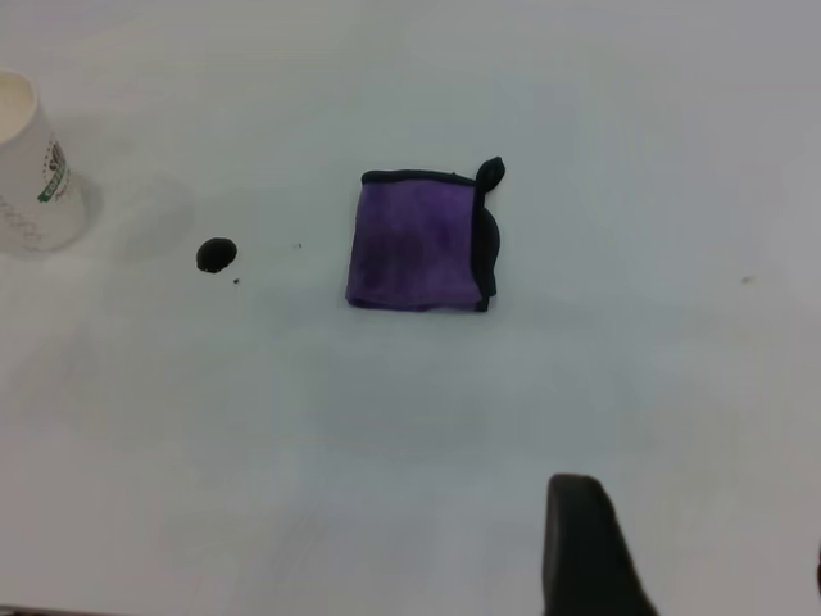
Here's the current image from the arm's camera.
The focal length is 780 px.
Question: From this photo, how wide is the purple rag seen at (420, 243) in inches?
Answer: 4.4 inches

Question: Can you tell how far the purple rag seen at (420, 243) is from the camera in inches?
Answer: 23.0 inches

